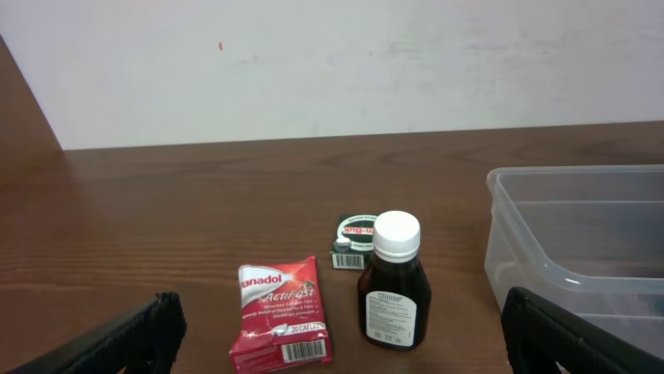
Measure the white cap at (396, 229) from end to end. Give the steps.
Actual span ≈ 3.3 cm
Endpoints: (396, 211), (396, 262)
Span in the image = 262 − 211 = 51 px
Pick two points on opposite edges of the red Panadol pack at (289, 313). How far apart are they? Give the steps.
Actual span ≈ 5.9 cm
Endpoints: (242, 320), (322, 309)
Span in the image = √((322 − 242)² + (320 − 309)²) = 81 px
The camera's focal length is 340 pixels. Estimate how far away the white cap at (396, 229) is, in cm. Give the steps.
Depth = focal length × actual span ÷ span in the image = 340 × 3.3 ÷ 51 = 22.0 cm
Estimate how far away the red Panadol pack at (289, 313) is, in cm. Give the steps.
Depth = focal length × actual span ÷ span in the image = 340 × 5.9 ÷ 81 = 24.8 cm
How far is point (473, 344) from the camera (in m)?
0.258
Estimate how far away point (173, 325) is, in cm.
9.1
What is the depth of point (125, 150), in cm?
63.2
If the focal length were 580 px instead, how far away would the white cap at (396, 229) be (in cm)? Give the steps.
Depth = focal length × actual span ÷ span in the image = 580 × 3.3 ÷ 51 = 37.5 cm
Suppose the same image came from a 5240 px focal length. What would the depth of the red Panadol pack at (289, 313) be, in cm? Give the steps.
Depth = focal length × actual span ÷ span in the image = 5240 × 5.9 ÷ 81 = 381.7 cm
